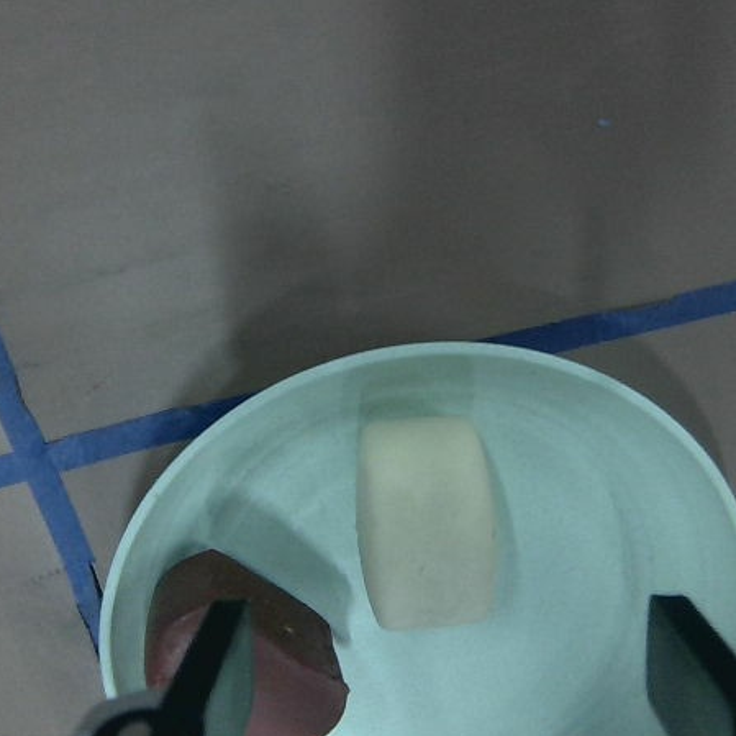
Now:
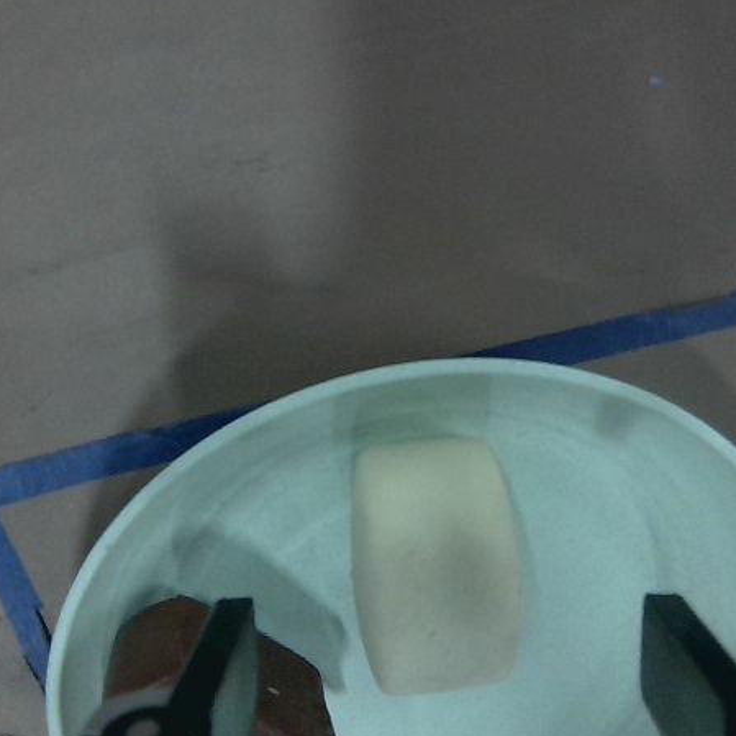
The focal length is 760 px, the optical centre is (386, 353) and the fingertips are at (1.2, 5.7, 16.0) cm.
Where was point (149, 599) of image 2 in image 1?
[186, 552]
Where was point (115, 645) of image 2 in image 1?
[157, 590]
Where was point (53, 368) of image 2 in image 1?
[114, 353]
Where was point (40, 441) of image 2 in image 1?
[100, 415]
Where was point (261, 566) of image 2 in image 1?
[280, 527]
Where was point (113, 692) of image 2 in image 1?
[154, 629]
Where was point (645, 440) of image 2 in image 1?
[606, 421]
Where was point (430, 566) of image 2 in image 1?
[421, 520]
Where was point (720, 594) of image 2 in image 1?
[676, 559]
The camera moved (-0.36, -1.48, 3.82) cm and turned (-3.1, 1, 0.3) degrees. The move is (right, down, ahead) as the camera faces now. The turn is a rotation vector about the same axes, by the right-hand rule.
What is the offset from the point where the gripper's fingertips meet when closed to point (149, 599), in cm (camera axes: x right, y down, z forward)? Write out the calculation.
In image 1: (186, 552)
Lens distortion: small
Without the rotation = (186, 552) rotated by (3.1, -1, -0.3) degrees = (175, 511)
Disparity in y = 511 - 599 = -88 px
Pixels from centre = 511 - 353 = 158 px
Depth = (focal length * move down - pixels from centre * move ahead) / disparity = (760 * (-1.48) - 158 * 3.82) / (-88) = (-1124.8 - 603.56) / (-88) = -1728.36 / (-88) = 19.6 cm
Right of the camera = (x - centre x) * depth / focal length = (149 - 386) * 19.6 / 760 = -6.1 cm
Down from the camera = (y - centre y) * depth / focal length = (599 - 353) * 19.6 / 760 = 6.3 cm
From the fingertips = (right, down, depth) - fingertips = (-6.1, 6.3, 19.6) - (1.2, 5.7, 16.0) = (-7.3, 0.6, 3.6) cm
If I closed now, would that point be between the fingertips? no
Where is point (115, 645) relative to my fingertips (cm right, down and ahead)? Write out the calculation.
In image 1: (157, 590)
Lens distortion: small
Without the rotation = (157, 590) rotated by (3.1, -1, -0.3) degrees = (147, 548)
Disparity in y = 548 - 645 = -97 px
Pixels from centre = 548 - 353 = 195 px
Depth = (focal length * move down - pixels from centre * move ahead) / disparity = (760 * (-1.48) - 195 * 3.82) / (-97) = (-1124.8 - 744.9) / (-97) = -1869.7 / (-97) = 19.3 cm
Right of the camera = (x - centre x) * depth / focal length = (115 - 386) * 19.3 / 760 = -6.9 cm
Down from the camera = (y - centre y) * depth / focal length = (645 - 353) * 19.3 / 760 = 7.4 cm
From the fingertips = (right, down, depth) - fingertips = (-6.9, 7.4, 19.3) - (1.2, 5.7, 16.0) = (-8.1, 1.7, 3.3) cm
If I closed now, would that point be between the fingertips? no
